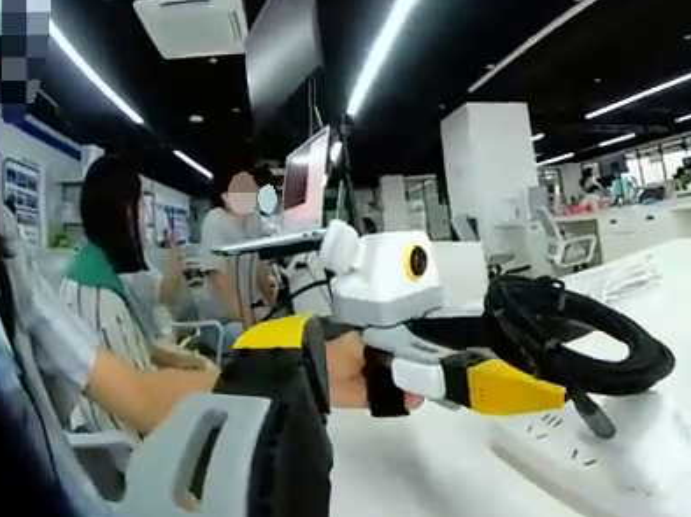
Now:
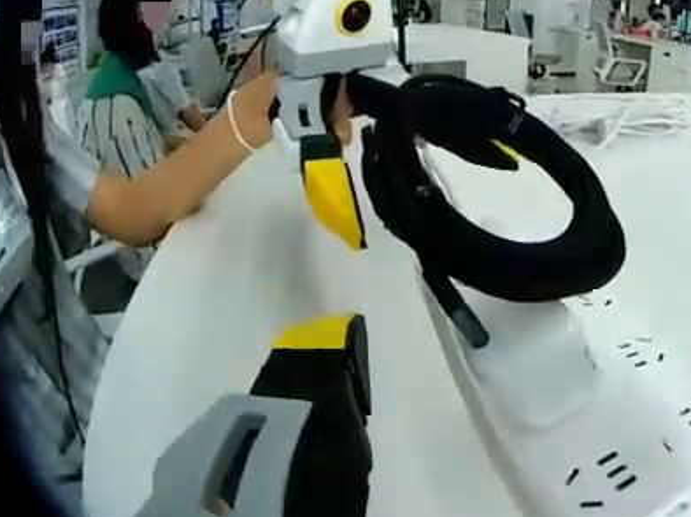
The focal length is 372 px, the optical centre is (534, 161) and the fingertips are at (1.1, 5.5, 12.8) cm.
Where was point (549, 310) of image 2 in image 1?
[647, 399]
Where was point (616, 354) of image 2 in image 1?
out of view
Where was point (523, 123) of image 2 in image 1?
[567, 300]
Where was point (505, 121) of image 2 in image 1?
[555, 302]
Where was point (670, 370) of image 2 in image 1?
out of view
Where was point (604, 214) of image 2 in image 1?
[650, 339]
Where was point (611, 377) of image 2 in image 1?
out of view
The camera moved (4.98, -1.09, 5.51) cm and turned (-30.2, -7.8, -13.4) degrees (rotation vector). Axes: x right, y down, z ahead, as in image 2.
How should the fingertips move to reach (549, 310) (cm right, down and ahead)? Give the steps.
In image 1: (647, 399)
Lens distortion: too large to triangulate
Estimated depth ≈ 10.9 cm
Right of the camera ≈ 0.5 cm
Down from the camera ≈ 4.6 cm
Offset = (right, down, depth) - fingertips = (0.5, 4.6, 10.9) - (1.1, 5.5, 12.8) = (-0.6, -0.9, -1.9) cm
Would closing now pinch that exact spot? yes
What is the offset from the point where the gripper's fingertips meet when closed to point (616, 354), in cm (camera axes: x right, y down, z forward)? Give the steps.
In image 1: out of view, so can't triangulate
Estimated depth ≈ 14.7 cm
Right of the camera ≈ 3.7 cm
Down from the camera ≈ 8.7 cm
Offset = (right, down, depth) - fingertips = (3.7, 8.7, 14.7) - (1.1, 5.5, 12.8) = (2.6, 3.2, 1.9) cm
Would closing now pinch that exact spot? no
